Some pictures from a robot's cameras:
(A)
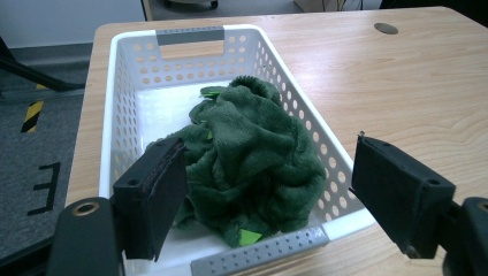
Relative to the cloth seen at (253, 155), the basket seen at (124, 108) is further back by 2.2 inches.
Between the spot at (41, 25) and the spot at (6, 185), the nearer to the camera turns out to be the spot at (6, 185).
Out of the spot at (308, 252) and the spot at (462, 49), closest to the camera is the spot at (308, 252).
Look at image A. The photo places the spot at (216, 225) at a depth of 8.2 inches.
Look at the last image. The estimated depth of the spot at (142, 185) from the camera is 2.6 inches.
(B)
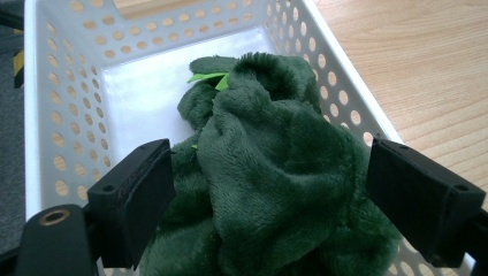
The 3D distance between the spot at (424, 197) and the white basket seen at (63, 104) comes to 7.3 inches.
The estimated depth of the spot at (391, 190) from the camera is 3.2 inches.
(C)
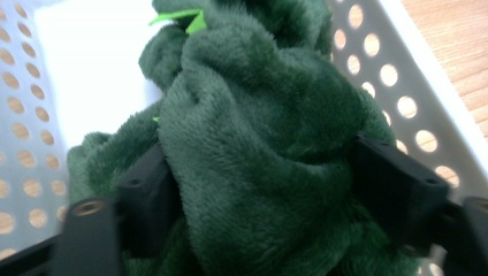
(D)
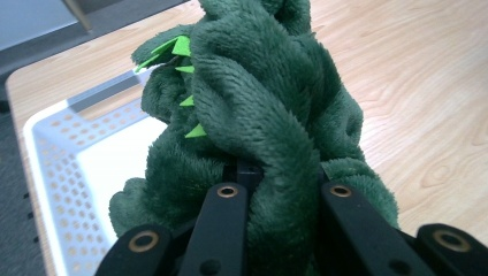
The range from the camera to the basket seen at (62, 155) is 11.3 inches.
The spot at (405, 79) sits 14.4 inches from the camera.
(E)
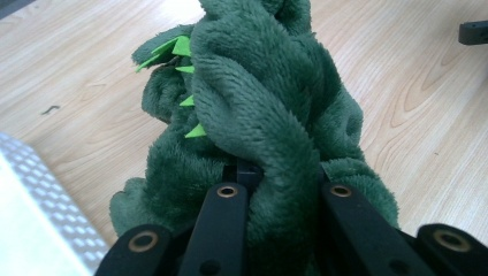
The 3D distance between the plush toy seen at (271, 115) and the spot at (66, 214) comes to 8.2 inches.
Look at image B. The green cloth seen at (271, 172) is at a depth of 4.2 inches.
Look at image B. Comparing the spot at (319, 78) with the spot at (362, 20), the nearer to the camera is the spot at (319, 78).
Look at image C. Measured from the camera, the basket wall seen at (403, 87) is 3.6 inches away.
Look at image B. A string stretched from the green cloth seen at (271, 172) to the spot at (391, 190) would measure 1.8 inches.
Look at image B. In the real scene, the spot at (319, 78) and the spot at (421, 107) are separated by 4.5 inches, point to point.
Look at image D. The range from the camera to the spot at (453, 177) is 11.8 inches.
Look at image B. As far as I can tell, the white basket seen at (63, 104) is 6.0 inches from the camera.
